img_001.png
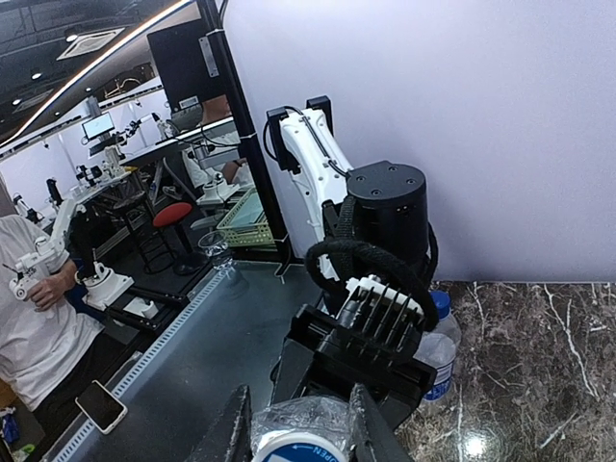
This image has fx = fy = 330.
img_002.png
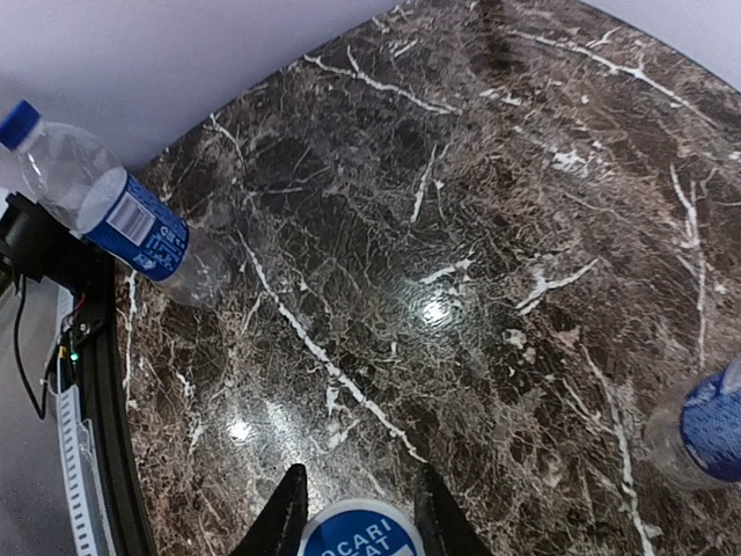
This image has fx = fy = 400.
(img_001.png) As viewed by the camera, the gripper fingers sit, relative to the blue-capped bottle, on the left.
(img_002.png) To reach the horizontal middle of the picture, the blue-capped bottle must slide right.
